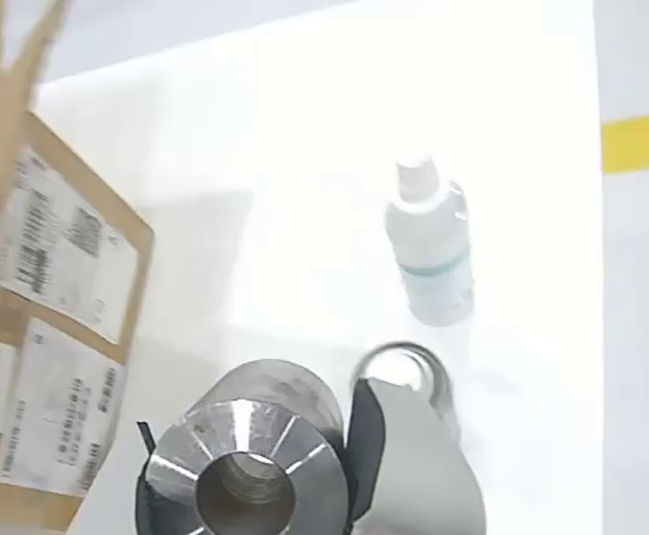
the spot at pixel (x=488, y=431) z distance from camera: 33 cm
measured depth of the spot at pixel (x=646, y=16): 114 cm
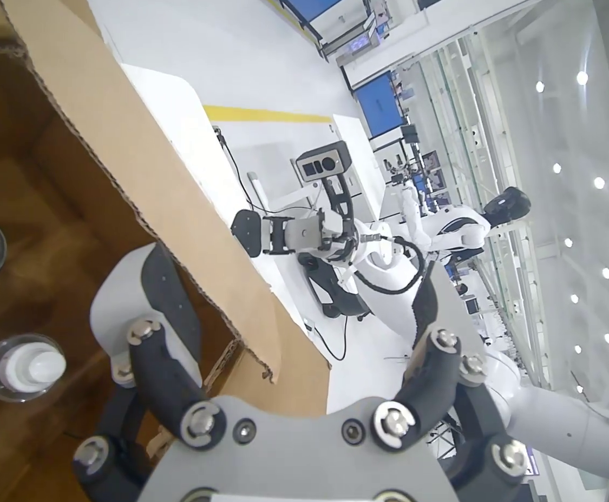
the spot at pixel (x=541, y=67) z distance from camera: 581 cm
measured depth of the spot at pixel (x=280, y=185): 199 cm
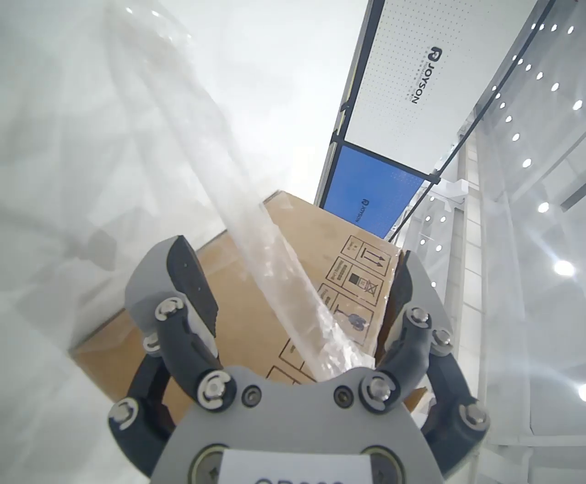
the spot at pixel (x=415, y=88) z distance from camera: 172 cm
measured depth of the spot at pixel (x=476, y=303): 737 cm
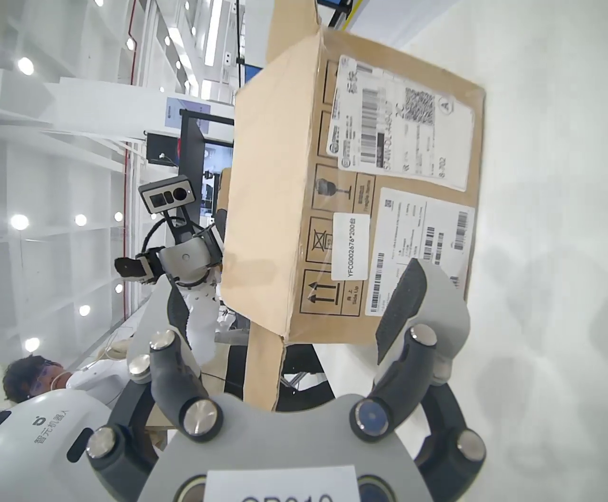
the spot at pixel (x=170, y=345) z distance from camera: 8 cm
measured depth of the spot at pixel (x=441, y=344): 8 cm
